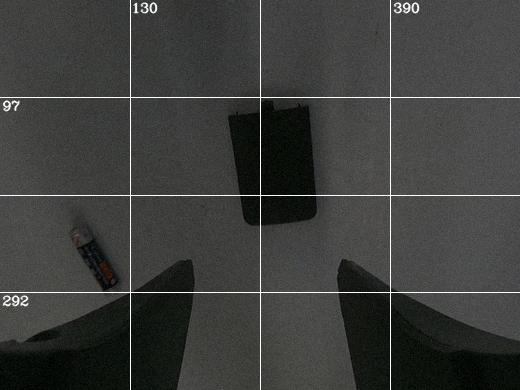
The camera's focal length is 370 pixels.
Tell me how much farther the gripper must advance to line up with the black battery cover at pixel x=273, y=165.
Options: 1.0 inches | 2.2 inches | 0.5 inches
2.2 inches

